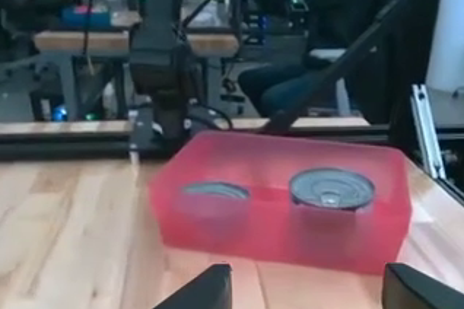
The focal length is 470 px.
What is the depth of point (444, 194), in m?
0.620
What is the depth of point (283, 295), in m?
0.421
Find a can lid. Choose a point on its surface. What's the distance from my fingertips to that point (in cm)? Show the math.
Where the fingertips would meet: pixel (315, 285), depth ~ 11.0 cm
Can lid: pixel (329, 188), depth ~ 46.6 cm
Ahead = object depth - fingertip depth = 46.6 - 11.0 = 35.6 cm
Right of the fingertips ~ 4.6 cm
Down from the fingertips ~ -3.3 cm
Total distance = sqrt(ahead**2 + right**2 + down**2) = sqrt(35.6**2 + 4.6**2 + (-3.3)**2) = 36.0 cm
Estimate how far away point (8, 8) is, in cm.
30.8
